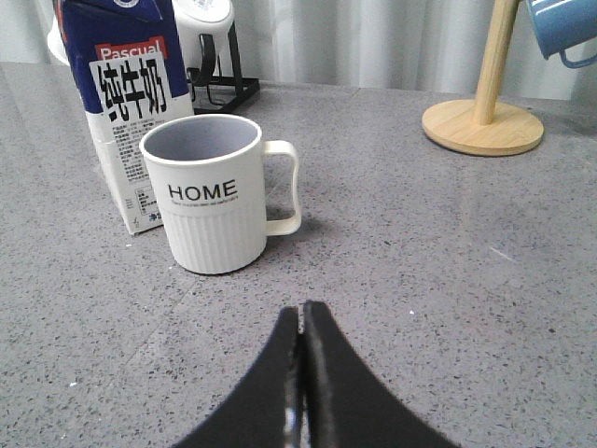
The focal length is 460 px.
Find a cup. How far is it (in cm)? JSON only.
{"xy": [208, 161], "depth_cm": 28.8}
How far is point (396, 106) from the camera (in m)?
0.607
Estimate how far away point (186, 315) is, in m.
0.309
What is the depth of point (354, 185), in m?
0.444
